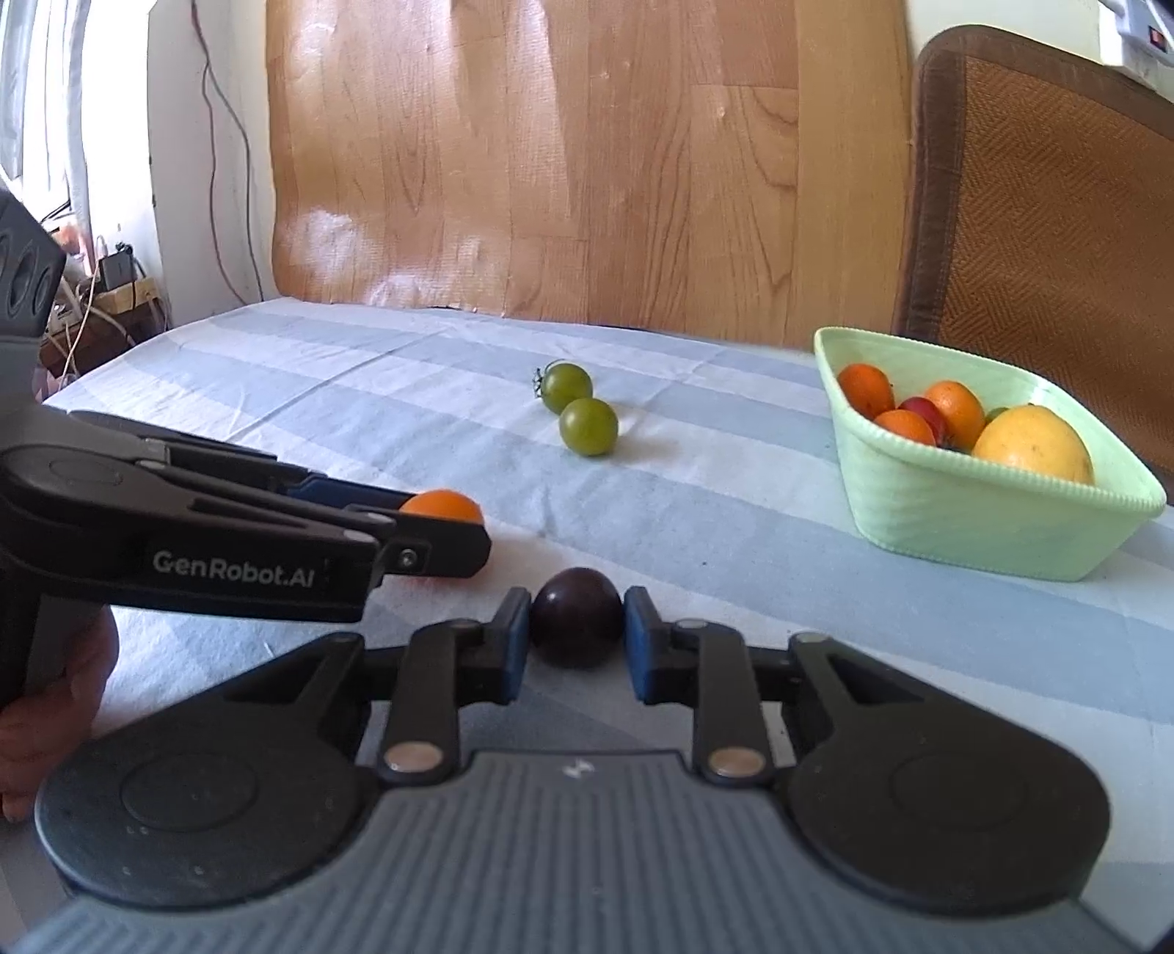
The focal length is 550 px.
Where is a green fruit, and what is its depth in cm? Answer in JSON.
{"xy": [588, 425], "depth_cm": 24.7}
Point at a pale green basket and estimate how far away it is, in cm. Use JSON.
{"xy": [915, 498], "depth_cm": 16.9}
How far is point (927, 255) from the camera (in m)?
0.321
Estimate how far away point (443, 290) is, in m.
0.547
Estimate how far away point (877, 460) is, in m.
0.171
